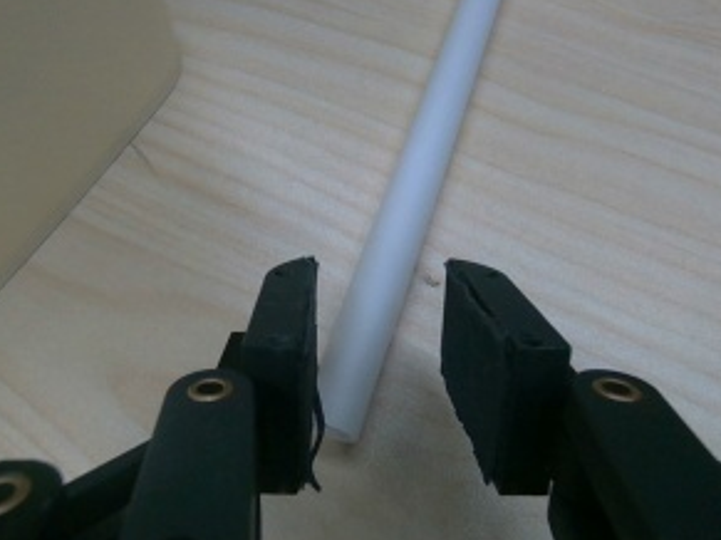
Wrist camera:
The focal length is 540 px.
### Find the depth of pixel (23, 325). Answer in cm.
About 12 cm.

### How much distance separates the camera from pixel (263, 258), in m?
About 0.13 m.

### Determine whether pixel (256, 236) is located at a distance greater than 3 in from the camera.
Yes.

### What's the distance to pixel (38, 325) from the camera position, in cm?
About 12 cm.

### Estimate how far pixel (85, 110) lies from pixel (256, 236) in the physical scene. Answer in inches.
About 2 in.

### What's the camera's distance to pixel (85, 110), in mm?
About 130 mm.

